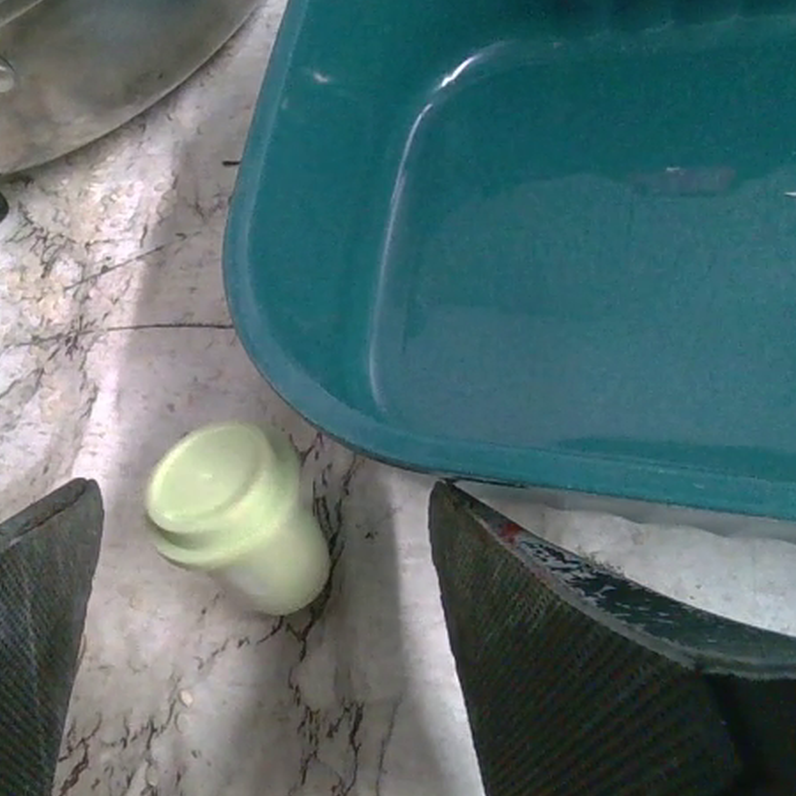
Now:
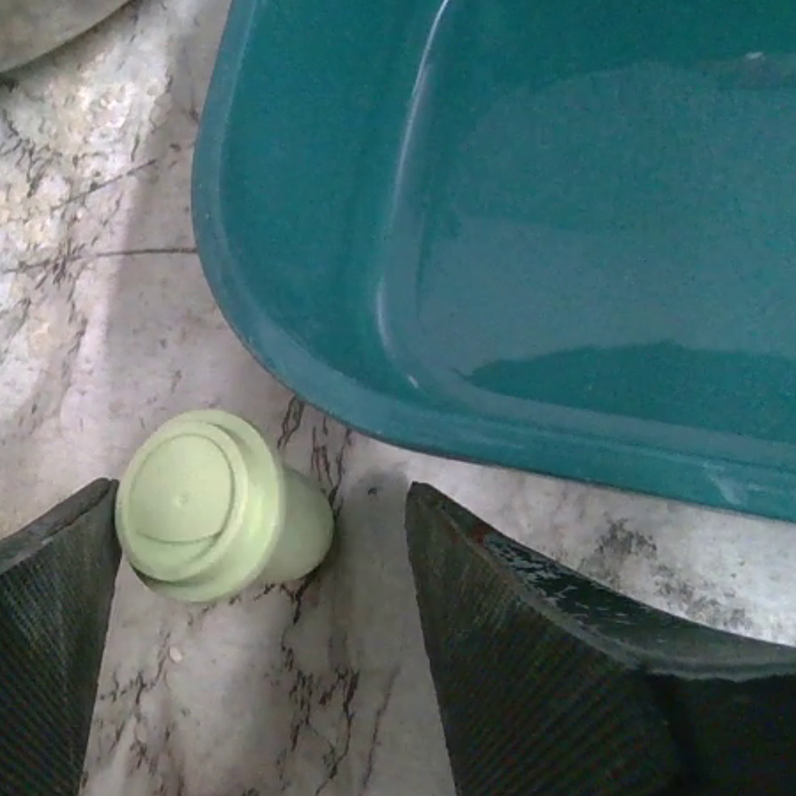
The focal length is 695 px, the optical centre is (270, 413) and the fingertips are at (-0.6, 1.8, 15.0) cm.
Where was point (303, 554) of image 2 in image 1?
[307, 574]
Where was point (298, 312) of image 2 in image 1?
[306, 355]
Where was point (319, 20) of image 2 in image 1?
[318, 131]
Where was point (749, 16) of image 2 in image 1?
[668, 138]
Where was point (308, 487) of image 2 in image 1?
[312, 518]
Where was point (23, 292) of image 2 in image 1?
[36, 363]
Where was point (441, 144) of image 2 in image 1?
[418, 234]
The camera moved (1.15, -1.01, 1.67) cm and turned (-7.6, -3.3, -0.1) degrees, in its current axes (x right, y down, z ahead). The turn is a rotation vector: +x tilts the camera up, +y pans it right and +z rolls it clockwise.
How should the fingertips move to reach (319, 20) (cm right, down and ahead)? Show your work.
Same point in image 1: (318, 131)
Lens distortion: small
With the camera's turn undone = (318, 131) rotated by (7.6, 3.3, 0.1) degrees = (364, 15)
Shift in x = 364 - 319 = 45 px
Pixels from centre = 364 - 270 = 94 px
Depth = (focal length · move right - pixels from centre · move ahead) / shift = (695 · 1.15 - 94 · 1.67) / 45 = (799.25 - 156.98) / 45 = 642.27 / 45 = 14.3 cm
Right of the camera = (x - centre x) · depth / focal length = (319 - 270) · 14.3 / 695 = 1.0 cm
Down from the camera = (y - centre y) · depth / focal length = (20 - 413) · 14.3 / 695 = -8.1 cm
From the fingertips = (right, down, depth) - fingertips = (1.0, -8.1, 14.3) - (-0.6, 1.8, 15.0) = (1.6, -9.9, -0.7) cm
Between the fingers? no
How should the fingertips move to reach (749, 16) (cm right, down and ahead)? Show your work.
Same point in image 1: (668, 138)
Lens distortion: small
With the camera's turn undone = (668, 138) rotated by (7.6, 3.3, 0.1) degrees = (753, 13)
Shift in x = 753 - 749 = 4 px, too small to triangulate
Depth ≈ 14.1 cm
Right of the camera ≈ 9.8 cm
Down from the camera ≈ -8.2 cm
From the fingertips = (right, down, depth) - fingertips = (9.8, -8.2, 14.1) - (-0.6, 1.8, 15.0) = (10.4, -10.0, -0.9) cm
Between the fingers? no
